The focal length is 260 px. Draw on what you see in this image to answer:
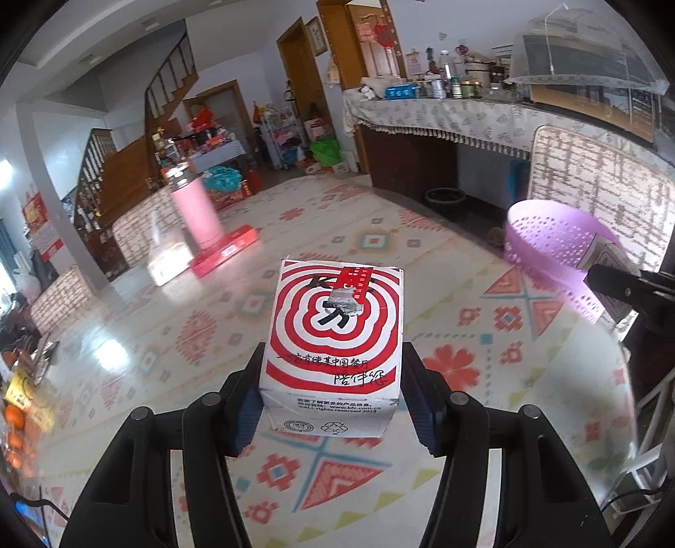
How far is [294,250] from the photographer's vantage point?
40.0 cm

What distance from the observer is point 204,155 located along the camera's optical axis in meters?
2.366

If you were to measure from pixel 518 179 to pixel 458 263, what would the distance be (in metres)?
1.190

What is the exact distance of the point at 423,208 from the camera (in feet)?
1.335

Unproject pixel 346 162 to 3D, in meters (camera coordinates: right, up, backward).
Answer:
(0.129, 1.448, -2.951)

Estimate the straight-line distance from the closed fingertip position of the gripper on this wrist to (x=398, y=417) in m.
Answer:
0.100

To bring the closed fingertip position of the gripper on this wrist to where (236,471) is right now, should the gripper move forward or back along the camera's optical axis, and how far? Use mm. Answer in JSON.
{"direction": "forward", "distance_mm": 34}

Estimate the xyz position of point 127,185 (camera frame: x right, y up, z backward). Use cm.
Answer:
(-306.0, 139.4, -269.8)

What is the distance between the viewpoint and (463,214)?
1.402 m

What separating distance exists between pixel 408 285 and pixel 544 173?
1.686 feet

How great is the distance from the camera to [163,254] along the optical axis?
41.6 centimetres

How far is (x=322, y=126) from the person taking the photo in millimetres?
3158

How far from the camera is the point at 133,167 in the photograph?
2731 millimetres

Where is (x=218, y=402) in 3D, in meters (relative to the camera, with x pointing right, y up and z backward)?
(-0.039, -0.040, -0.072)

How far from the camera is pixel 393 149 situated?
1407 millimetres

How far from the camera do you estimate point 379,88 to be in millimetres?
1329

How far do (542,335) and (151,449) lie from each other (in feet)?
0.942

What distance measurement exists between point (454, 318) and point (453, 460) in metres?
0.206

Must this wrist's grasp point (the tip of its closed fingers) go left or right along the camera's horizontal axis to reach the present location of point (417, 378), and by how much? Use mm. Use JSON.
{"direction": "right", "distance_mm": 31}

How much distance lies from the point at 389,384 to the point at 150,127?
13.400 ft

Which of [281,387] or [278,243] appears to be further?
[278,243]

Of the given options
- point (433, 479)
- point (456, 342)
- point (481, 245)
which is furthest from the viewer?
point (481, 245)

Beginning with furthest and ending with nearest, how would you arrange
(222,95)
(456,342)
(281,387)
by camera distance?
1. (222,95)
2. (456,342)
3. (281,387)

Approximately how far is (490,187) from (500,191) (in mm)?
85

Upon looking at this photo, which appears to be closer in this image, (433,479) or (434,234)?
(433,479)

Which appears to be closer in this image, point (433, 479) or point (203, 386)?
point (433, 479)

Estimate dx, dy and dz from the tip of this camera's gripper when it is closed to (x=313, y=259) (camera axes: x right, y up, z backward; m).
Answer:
(-0.032, 0.065, -0.239)
